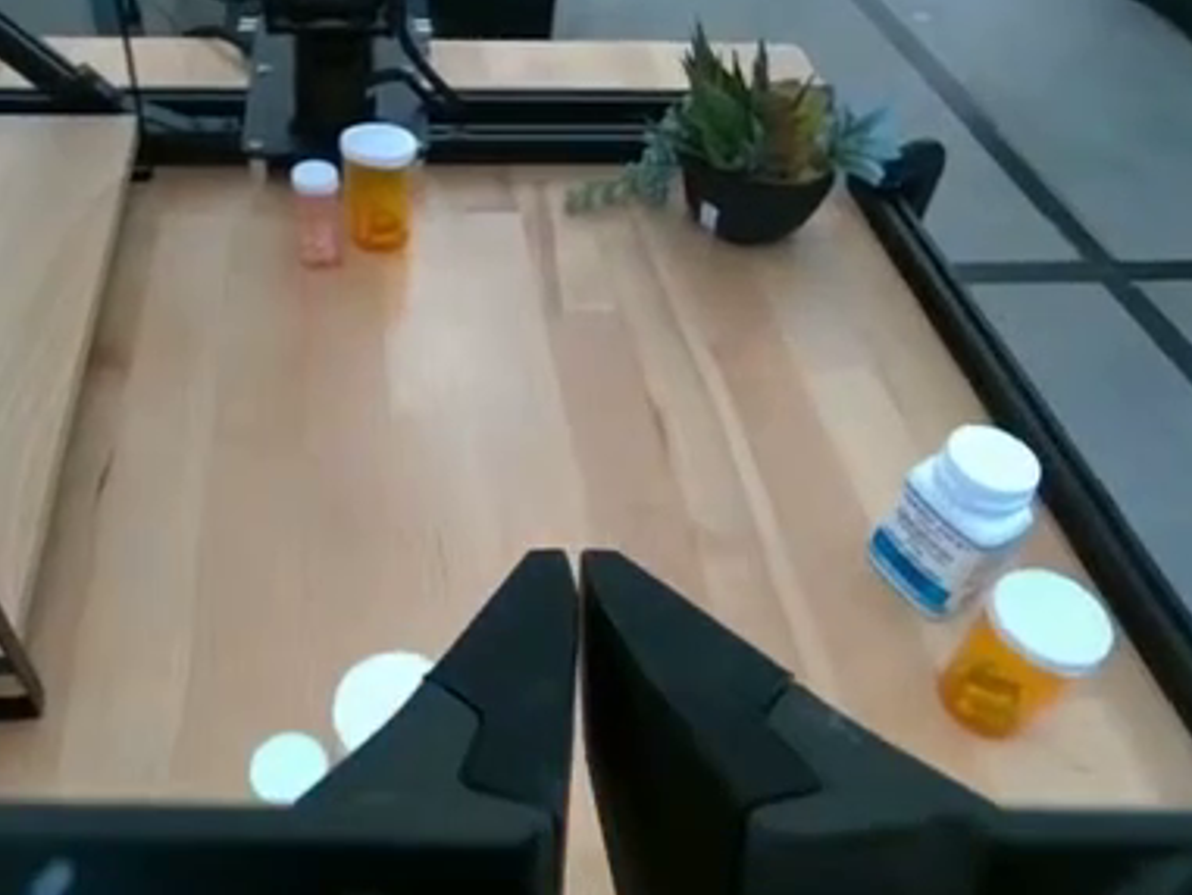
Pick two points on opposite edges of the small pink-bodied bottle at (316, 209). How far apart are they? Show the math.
Real size ≈ 6.6 cm
Endpoints: (314, 160), (319, 266)
Apparent size = √((319 - 314)² + (266 - 160)²) = 106 px
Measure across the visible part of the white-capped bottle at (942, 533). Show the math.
Real size ≈ 8.8 cm
Endpoints: (893, 583), (1028, 448)
Apparent size = √((1028 - 893)² + (583 - 448)²) = 191 px
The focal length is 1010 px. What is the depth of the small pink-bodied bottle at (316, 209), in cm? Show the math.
Depth = focal length × real size / apparent size = 1010 × 6.6 / 106 = 62.9 cm
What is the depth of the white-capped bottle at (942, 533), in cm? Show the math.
Depth = focal length × real size / apparent size = 1010 × 8.8 / 191 = 46.5 cm
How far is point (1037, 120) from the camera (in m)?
2.736
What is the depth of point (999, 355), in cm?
59.0
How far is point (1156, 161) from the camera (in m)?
2.621
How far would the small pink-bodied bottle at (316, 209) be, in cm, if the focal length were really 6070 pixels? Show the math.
Depth = focal length × real size / apparent size = 6070 × 6.6 / 106 = 377.9 cm
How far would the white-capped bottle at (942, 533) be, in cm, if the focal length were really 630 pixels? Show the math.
Depth = focal length × real size / apparent size = 630 × 8.8 / 191 = 29.0 cm
